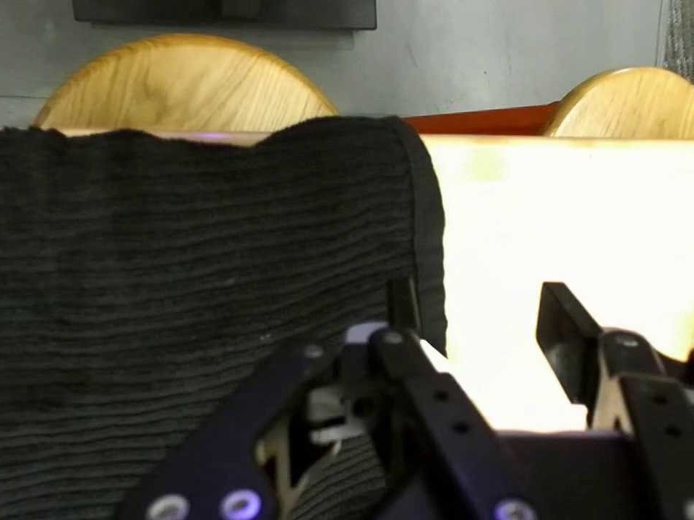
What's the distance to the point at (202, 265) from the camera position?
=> 8.1in
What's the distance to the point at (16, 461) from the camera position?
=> 7.9in
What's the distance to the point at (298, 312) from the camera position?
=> 8.4in
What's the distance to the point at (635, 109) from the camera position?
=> 26.6in
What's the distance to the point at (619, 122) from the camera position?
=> 26.3in
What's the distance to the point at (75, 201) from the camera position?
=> 7.9in
